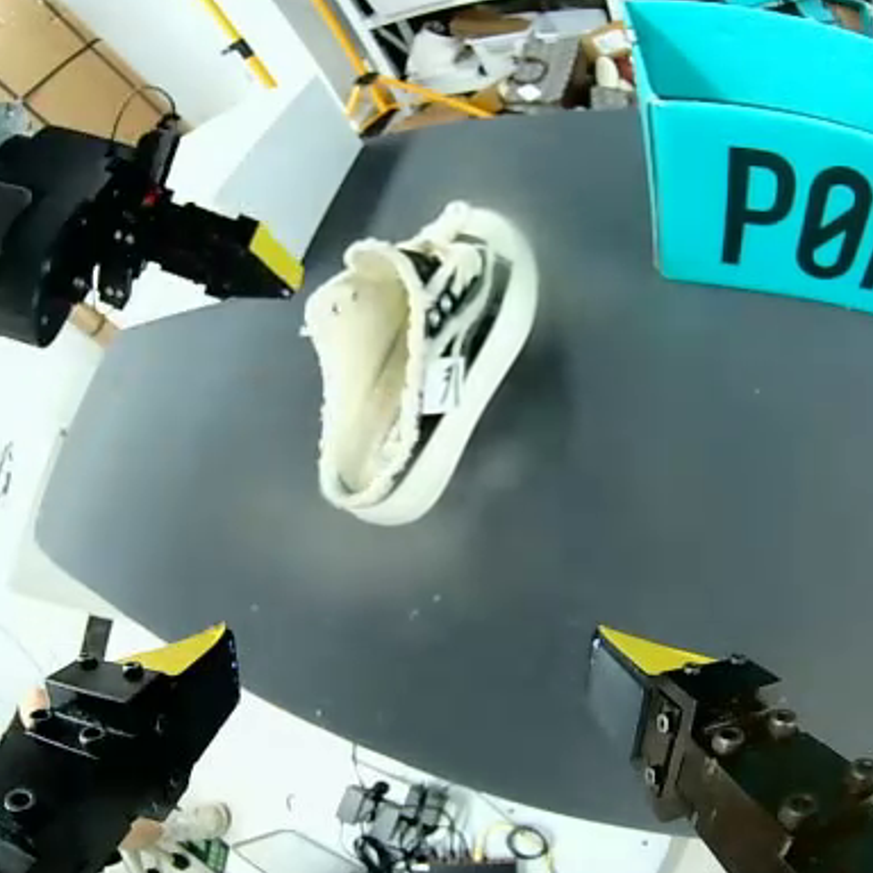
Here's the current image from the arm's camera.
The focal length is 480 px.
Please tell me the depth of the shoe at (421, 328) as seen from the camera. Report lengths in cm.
Its depth is about 26.5 cm.
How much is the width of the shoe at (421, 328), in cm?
Looks like 13.7 cm.
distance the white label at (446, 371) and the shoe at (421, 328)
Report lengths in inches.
Roughly 1.5 in.
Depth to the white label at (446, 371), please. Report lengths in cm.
That's 29.3 cm.
